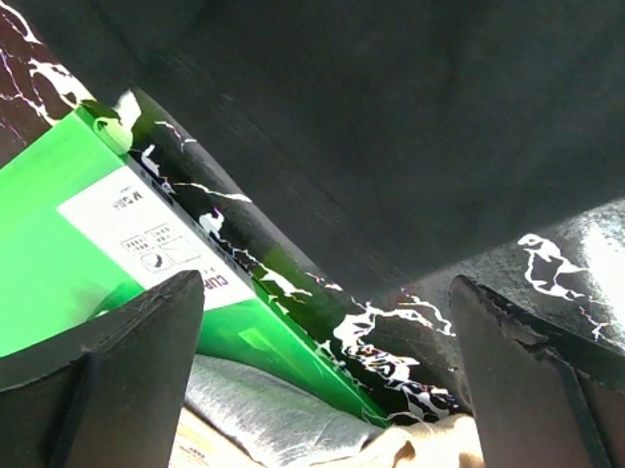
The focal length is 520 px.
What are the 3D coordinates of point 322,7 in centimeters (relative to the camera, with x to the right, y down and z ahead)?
(0.3, -6.4, 14.3)

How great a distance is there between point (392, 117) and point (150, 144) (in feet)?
0.292

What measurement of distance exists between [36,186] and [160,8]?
94 mm

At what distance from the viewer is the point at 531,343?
9.3 centimetres

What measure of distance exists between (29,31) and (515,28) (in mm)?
152

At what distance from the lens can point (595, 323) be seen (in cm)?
19.8

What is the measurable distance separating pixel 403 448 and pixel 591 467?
0.580ft

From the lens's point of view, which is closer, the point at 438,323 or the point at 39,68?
the point at 39,68

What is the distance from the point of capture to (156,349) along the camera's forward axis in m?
0.114

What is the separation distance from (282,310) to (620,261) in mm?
137

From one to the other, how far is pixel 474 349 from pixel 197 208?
12.1 cm

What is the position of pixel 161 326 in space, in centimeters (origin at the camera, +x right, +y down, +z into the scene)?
(-3.4, 2.1, 11.7)

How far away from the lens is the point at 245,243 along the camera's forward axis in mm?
213

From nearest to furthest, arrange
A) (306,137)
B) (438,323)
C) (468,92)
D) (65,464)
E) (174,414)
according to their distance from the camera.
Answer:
(65,464) < (174,414) < (468,92) < (306,137) < (438,323)

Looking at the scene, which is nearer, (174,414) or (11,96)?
(174,414)

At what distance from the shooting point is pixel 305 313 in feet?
0.768

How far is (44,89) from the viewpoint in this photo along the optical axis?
18.5 cm

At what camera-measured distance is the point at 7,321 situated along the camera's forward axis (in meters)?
0.293

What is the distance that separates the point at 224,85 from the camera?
16.7 centimetres

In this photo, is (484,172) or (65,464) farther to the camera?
(484,172)

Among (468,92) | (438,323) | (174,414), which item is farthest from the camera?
(438,323)

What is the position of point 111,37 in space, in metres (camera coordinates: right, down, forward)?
(-0.064, -0.063, 0.165)

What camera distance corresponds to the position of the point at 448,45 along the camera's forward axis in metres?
0.142
